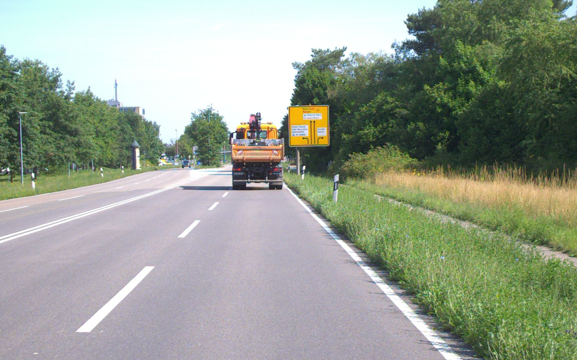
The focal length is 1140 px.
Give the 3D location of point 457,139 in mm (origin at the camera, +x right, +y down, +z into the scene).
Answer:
(10791, -2569, 72750)

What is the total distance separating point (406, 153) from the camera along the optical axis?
73.5m

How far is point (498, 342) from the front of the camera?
8444 mm

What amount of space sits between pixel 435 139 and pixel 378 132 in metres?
5.61

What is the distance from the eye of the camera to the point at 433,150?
7369cm

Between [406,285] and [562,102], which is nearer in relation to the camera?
[406,285]

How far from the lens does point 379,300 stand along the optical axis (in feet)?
39.9

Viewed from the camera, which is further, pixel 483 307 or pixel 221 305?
pixel 221 305

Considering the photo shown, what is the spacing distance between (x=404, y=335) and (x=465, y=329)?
523 mm

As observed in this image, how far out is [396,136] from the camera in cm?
7892

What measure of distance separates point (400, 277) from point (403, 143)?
199ft

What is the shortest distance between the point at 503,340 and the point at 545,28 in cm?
5595

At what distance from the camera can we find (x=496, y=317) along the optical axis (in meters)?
8.96

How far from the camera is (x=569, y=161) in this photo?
54878 mm

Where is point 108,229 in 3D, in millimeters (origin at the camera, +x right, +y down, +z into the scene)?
(-3727, 1014, 23527)

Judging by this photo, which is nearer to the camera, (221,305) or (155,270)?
(221,305)

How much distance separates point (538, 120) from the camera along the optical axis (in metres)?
61.9

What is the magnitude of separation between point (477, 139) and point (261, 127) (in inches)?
560

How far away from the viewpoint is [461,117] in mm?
72794

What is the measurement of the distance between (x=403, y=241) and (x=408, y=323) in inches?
209

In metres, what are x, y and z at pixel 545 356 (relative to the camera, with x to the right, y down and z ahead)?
(1.68, 1.15, 7.48)

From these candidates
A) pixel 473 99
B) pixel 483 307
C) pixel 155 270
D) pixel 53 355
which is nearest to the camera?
pixel 53 355

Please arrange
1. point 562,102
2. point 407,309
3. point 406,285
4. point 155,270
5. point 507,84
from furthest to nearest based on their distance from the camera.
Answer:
1. point 507,84
2. point 562,102
3. point 155,270
4. point 406,285
5. point 407,309
